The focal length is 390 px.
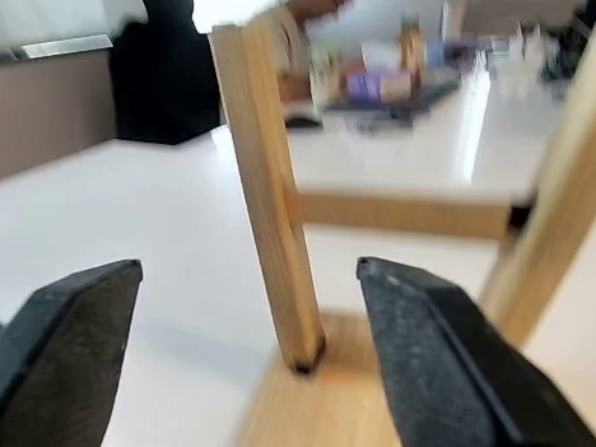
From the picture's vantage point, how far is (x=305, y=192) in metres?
0.175

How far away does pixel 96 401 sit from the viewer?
0.231 feet

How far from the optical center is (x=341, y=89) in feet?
2.728

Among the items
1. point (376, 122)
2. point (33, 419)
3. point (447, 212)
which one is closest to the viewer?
point (33, 419)

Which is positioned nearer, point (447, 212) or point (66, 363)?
point (66, 363)

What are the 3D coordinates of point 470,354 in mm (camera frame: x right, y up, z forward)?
(26, -20, 60)

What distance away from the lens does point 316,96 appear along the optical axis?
0.814 m

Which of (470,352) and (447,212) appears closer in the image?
(470,352)

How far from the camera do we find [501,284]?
0.165m

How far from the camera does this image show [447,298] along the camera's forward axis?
0.070 meters

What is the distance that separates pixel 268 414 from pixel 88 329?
5.93 inches

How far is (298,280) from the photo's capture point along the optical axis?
0.200 metres

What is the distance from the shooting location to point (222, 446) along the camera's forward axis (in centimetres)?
18.1

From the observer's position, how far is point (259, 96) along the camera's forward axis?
0.526 feet

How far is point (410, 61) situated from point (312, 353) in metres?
0.793

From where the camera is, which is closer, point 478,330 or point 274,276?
point 478,330

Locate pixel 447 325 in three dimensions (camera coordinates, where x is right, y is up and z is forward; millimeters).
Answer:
(24, -17, 64)

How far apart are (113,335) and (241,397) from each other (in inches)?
5.63

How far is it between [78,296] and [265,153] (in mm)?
112

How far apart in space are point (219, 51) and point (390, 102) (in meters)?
0.651

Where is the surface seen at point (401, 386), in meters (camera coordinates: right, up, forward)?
(0.020, -0.032, 0.076)

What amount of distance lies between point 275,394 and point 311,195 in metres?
0.111

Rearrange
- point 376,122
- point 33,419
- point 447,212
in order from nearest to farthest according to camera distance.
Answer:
1. point 33,419
2. point 447,212
3. point 376,122
